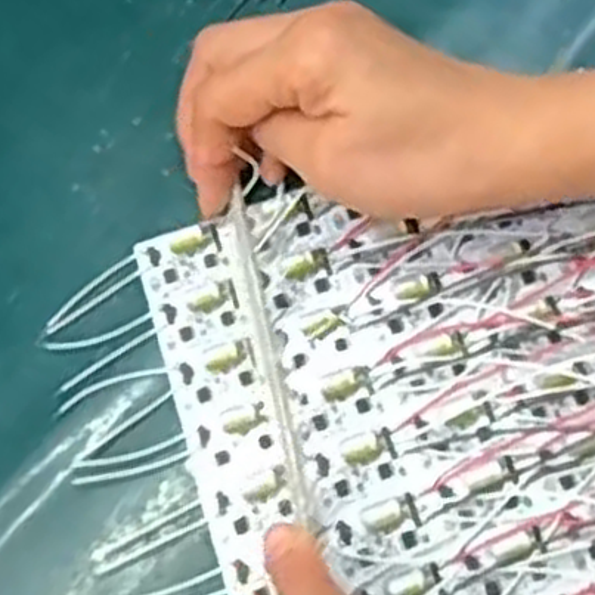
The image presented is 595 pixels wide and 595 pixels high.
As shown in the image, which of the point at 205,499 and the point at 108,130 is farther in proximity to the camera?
the point at 108,130

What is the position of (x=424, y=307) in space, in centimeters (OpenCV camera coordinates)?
(4.5, 0.3, 37.0)

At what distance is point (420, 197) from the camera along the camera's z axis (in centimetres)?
32.6

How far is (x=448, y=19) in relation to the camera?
39.9cm

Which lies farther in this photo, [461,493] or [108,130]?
[108,130]

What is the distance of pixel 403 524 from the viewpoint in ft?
1.159

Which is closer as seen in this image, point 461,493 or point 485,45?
point 461,493

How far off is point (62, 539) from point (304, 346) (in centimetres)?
10.0

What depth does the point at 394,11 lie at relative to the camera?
40.3 cm

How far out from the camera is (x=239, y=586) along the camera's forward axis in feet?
1.160

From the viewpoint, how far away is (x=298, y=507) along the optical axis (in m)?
0.355

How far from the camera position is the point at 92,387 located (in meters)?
0.374

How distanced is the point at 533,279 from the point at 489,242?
0.79 inches

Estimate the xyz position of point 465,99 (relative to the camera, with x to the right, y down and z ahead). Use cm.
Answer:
(5.3, -6.2, 32.1)

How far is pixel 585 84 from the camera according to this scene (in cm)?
32.4

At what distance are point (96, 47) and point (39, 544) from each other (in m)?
0.184

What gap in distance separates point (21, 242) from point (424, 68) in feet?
0.541

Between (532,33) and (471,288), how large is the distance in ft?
0.348

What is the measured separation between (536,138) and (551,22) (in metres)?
0.099

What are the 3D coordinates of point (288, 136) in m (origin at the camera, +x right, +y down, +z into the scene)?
(-0.003, -0.053, 0.339)

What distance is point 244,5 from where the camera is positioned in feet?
1.336
